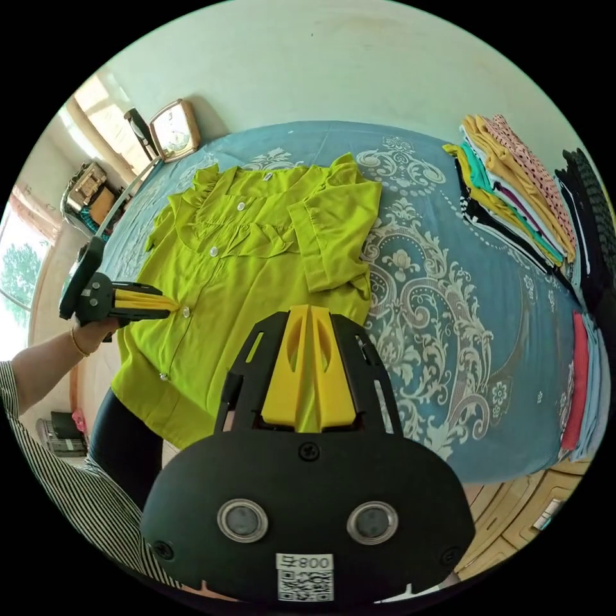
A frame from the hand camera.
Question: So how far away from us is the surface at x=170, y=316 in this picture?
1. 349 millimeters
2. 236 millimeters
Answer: 1.

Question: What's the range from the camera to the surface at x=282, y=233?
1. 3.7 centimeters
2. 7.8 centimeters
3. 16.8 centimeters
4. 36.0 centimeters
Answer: 4.

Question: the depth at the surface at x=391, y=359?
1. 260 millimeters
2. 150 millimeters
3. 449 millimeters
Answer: 1.

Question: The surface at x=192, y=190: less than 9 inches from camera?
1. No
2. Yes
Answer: 1.

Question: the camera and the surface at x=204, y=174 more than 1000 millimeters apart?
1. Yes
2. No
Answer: 2.

